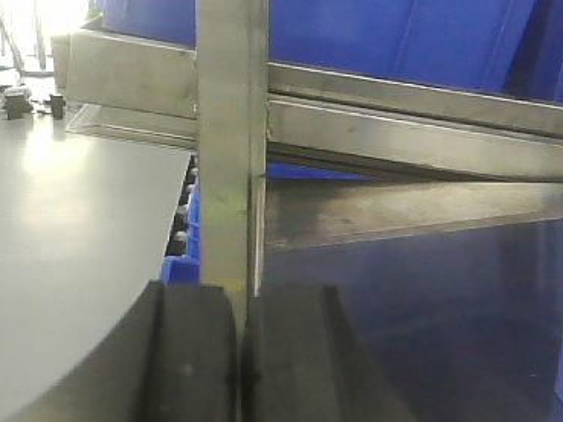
What distance separates pixel x=38, y=217 from pixel x=165, y=393 in inches? Reply in plain English.
Roughly 93.8 in in a straight line.
Check if pixel x=348, y=348 is closer to camera than pixel x=295, y=19. Reply YES or NO.
YES.
depth from camera for pixel x=495, y=418
Use inches. Reply in plain English.
14.7 in.
Which has more distance from the camera: pixel x=286, y=9 or pixel x=38, y=217? Reply in plain English.
It would be pixel x=38, y=217.
Determine whether pixel x=165, y=393 or pixel x=464, y=358 is closer to the camera. Reply in plain English.
Pixel x=165, y=393, I think.
Measure the straight-line distance from pixel x=464, y=358 to pixel x=286, y=9. Use inches. Reply in plain English.
I'd say 17.8 in.
